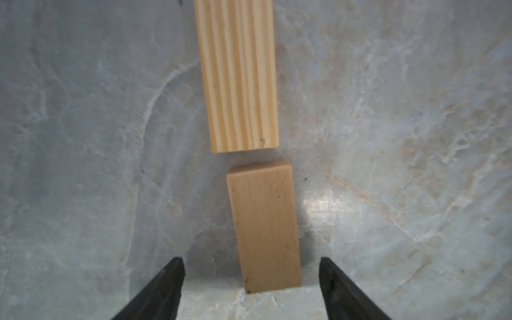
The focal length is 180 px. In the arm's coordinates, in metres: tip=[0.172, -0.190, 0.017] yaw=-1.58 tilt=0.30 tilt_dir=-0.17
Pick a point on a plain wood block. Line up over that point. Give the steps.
Plain wood block: pixel (264, 224)
Where the gripper would land: (252, 263)
Error right in the image ≈ 0.005 m
Error up in the image ≈ 0.027 m
Image right, in the arm's axes = (cos(yaw), sin(yaw)) = (cos(-1.58), sin(-1.58)) = (-0.009, -1.000)
Image up, in the arm's axes = (-sin(yaw), cos(yaw)) = (1.000, -0.009)
Move = error right × image right + error up × image up = 0.005 × (-0.009, -1.000) + 0.027 × (1.000, -0.009) = (0.027, -0.005) m
Target = tip + move = (0.172, -0.190) + (0.027, -0.005) = (0.199, -0.195) m
Length of the move = √(0.027² + (-0.005)²) = 0.027 m
Lined up already (within 0.02 m)? 0.027 ≥ 0.02, so no
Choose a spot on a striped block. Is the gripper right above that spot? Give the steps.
Striped block: pixel (239, 75)
Where the gripper would land: (252, 263)
Error right in the image ≈ -0.006 m
Error up in the image ≈ 0.085 m
Image right, in the arm's axes = (cos(yaw), sin(yaw)) = (cos(-1.58), sin(-1.58)) = (-0.009, -1.000)
Image up, in the arm's axes = (-sin(yaw), cos(yaw)) = (1.000, -0.009)
Move = error right × image right + error up × image up = -0.006 × (-0.009, -1.000) + 0.085 × (1.000, -0.009) = (0.085, 0.005) m
Target = tip + move = (0.172, -0.190) + (0.085, 0.005) = (0.257, -0.185) m
Length of the move = √(0.085² + 0.005²) = 0.085 m
Lined up (within 0.02 m)? 0.085 ≥ 0.02, so no
